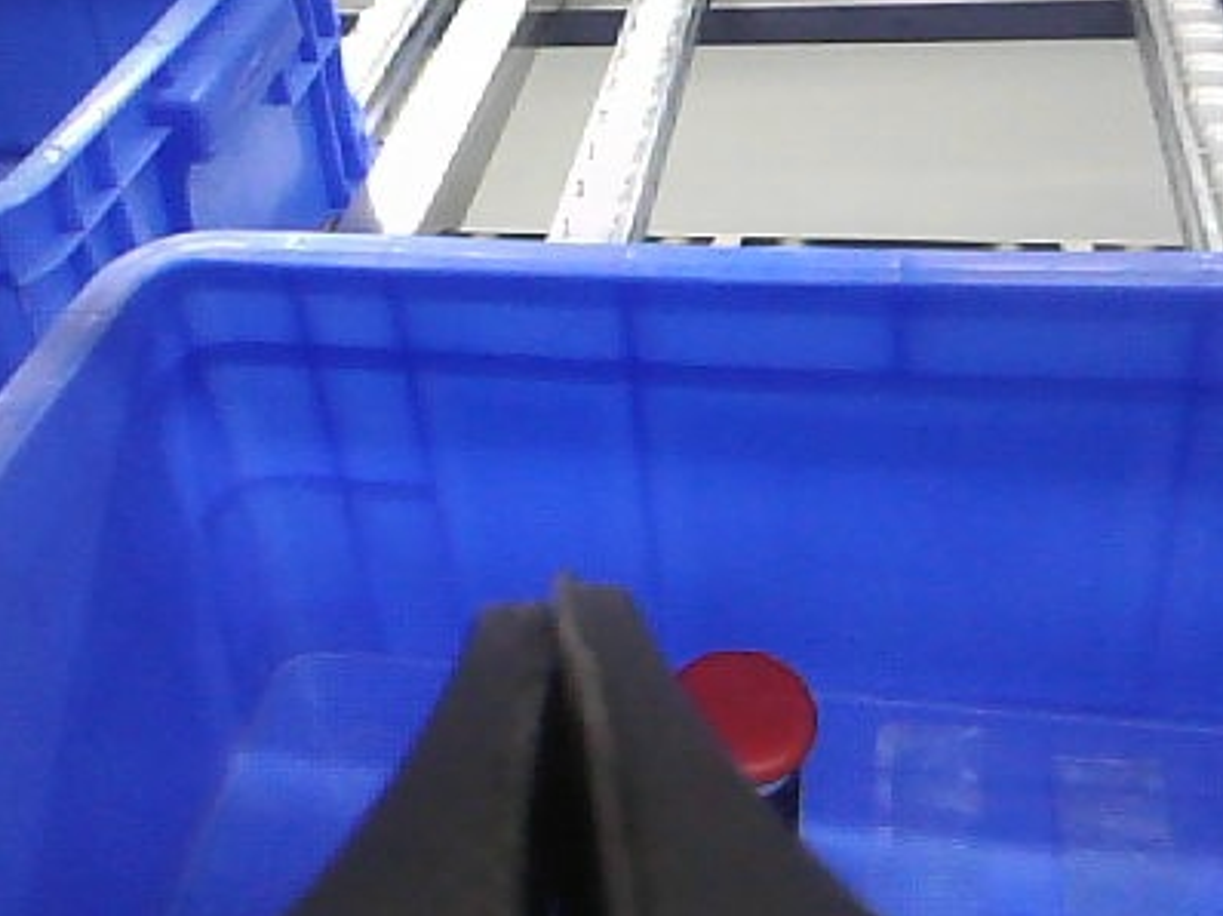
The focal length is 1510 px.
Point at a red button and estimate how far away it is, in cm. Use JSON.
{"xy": [757, 702], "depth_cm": 37.7}
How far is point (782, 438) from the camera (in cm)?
41.0
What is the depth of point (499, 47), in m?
0.863
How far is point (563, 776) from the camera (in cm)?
9.5
